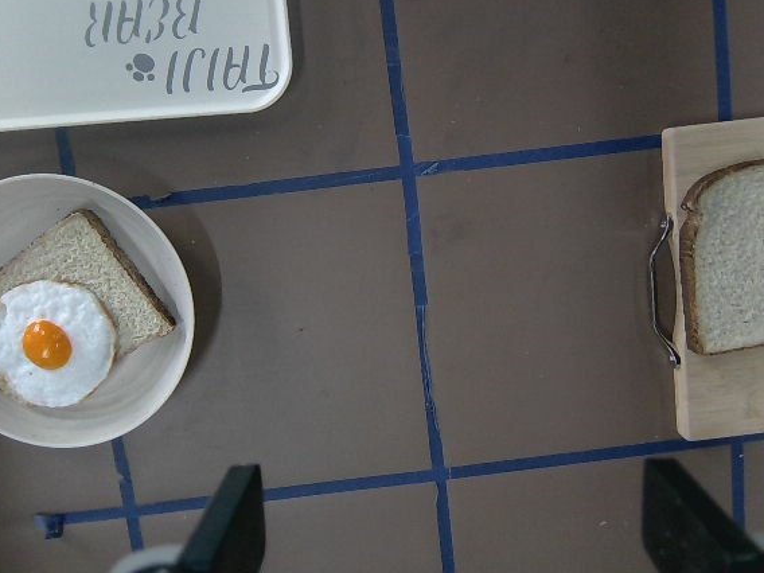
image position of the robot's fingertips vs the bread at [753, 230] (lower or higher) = Lower
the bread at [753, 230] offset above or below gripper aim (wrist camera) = Up by 4.0 cm
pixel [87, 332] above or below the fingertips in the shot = Above
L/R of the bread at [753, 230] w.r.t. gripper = Right
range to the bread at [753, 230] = 44.5 cm
